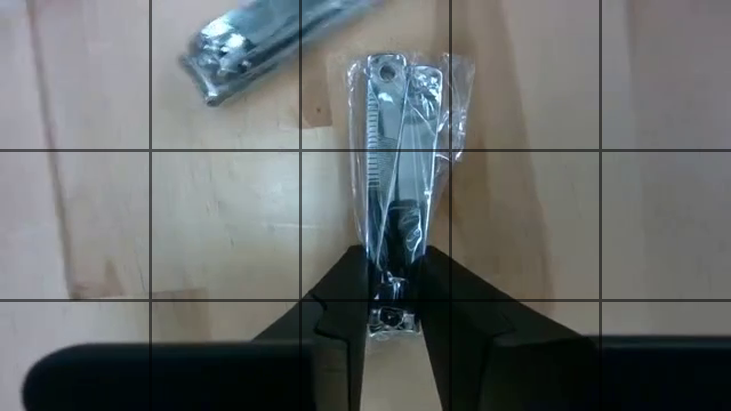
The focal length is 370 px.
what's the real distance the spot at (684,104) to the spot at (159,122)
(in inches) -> roughly 6.1 in
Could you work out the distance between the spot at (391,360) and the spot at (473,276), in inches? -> roughly 1.8 in
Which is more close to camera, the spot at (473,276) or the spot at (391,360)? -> the spot at (473,276)
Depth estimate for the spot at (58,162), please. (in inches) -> roughly 4.4 in
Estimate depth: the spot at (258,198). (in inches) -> roughly 4.4 in
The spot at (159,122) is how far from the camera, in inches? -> roughly 4.4 in
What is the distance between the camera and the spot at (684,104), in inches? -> roughly 4.3 in
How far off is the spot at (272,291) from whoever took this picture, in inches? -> roughly 4.5 in
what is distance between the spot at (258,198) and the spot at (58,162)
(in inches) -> roughly 2.5 in
